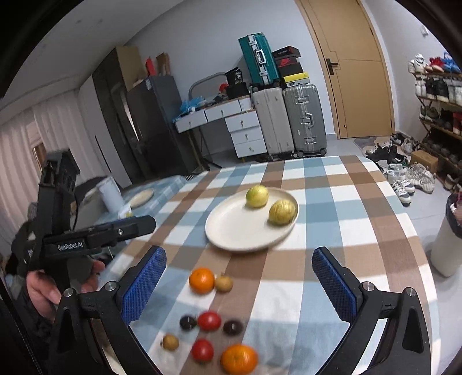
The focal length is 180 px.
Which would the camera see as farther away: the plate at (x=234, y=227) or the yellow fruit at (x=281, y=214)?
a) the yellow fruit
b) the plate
b
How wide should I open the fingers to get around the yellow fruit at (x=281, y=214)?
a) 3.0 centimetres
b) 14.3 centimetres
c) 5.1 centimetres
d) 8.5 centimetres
c
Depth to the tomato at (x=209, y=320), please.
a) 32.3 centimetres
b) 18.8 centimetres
b
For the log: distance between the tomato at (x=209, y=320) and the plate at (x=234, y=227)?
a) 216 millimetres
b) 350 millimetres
a
